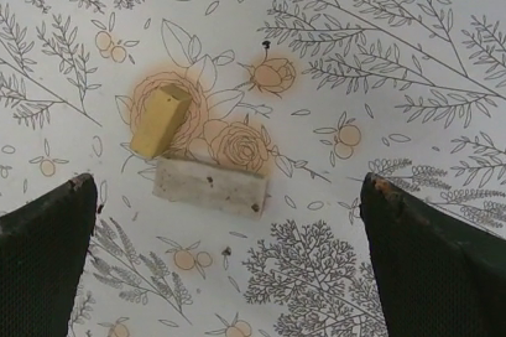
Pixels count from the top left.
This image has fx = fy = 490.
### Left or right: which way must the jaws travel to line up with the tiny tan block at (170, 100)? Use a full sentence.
The tiny tan block at (170, 100) lies to the gripper's left.

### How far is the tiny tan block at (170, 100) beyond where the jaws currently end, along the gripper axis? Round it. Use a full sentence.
Projected onto the approach axis, the distance from the fingertips to the tiny tan block at (170, 100) comes to 7 cm.

